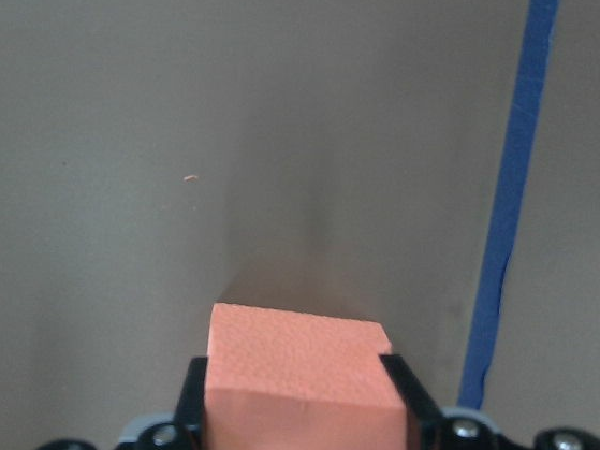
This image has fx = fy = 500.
How far apart are the fingertips and the orange block? In millimeters, please. Digits only. Answer: 36
